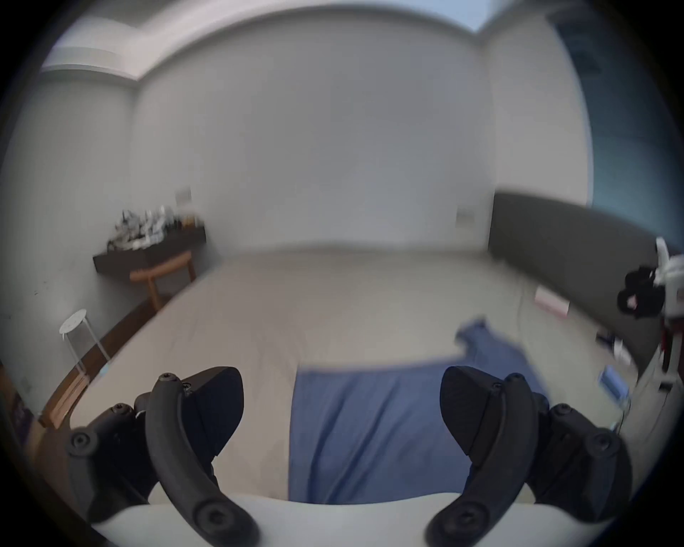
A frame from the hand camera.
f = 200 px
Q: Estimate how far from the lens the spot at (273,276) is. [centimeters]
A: 100.6 cm
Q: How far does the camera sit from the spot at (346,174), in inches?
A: 47.7 in
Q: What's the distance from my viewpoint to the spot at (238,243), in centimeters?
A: 137.3 cm
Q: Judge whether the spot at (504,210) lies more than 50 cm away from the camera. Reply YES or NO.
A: YES
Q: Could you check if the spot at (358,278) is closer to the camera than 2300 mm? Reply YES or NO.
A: YES
